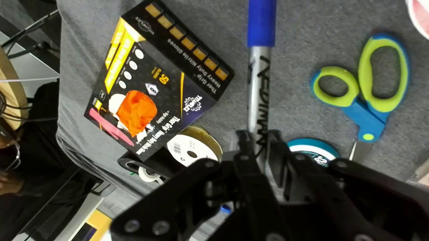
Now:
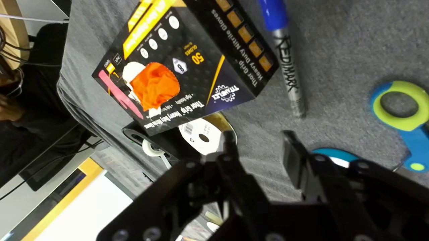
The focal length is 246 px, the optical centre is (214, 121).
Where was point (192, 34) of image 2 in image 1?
[155, 60]
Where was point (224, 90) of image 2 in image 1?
[191, 101]
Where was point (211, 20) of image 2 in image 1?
[168, 47]
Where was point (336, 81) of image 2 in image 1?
[282, 77]
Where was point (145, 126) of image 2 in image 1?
[137, 152]
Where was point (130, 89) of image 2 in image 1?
[117, 120]
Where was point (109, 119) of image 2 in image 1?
[107, 158]
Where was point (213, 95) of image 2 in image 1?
[184, 108]
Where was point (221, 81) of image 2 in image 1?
[187, 94]
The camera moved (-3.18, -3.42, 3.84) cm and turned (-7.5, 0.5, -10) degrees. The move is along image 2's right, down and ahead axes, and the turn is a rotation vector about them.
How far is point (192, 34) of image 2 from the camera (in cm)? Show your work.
Same point in image 1: (155, 60)
Lens distortion: small
Without the rotation = (155, 60) rotated by (7.5, -0.5, 10) degrees = (165, 14)
Parallax in x = 165 - 192 = -27 px
Pixels from centre = 165 - 214 = -49 px
Depth = (focal length × move right - pixels from centre × move ahead) / parallax = (246 × (-3.18) - (-49) × 3.84) / (-27) = (-782.28 - (-188.16)) / (-27) = -594.12 / (-27) = 22.0 cm
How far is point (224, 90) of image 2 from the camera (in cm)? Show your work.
Same point in image 1: (191, 101)
Lens distortion: small
Without the rotation = (191, 101) rotated by (7.5, -0.5, 10) degrees = (195, 64)
Parallax in x = 195 - 224 = -29 px
Pixels from centre = 195 - 214 = -19 px
Depth = (focal length × move right - pixels from centre × move ahead) / parallax = (246 × (-3.18) - (-19) × 3.84) / (-29) = (-782.28 - (-72.96)) / (-29) = -709.32 / (-29) = 24.5 cm
